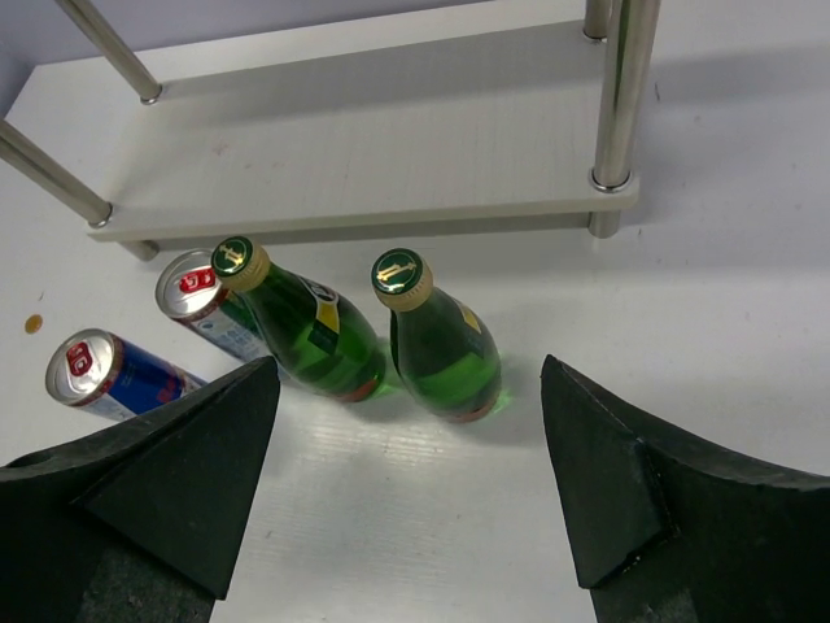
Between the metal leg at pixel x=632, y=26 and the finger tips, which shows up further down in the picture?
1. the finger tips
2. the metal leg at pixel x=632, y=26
1. the finger tips

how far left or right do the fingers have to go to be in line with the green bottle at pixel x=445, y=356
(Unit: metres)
Right: 0.016m.

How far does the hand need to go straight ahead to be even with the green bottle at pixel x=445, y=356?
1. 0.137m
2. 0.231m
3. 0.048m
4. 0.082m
4. 0.082m

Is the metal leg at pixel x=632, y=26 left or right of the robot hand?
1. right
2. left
1. right

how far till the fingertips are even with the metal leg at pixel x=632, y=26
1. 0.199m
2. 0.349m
1. 0.199m

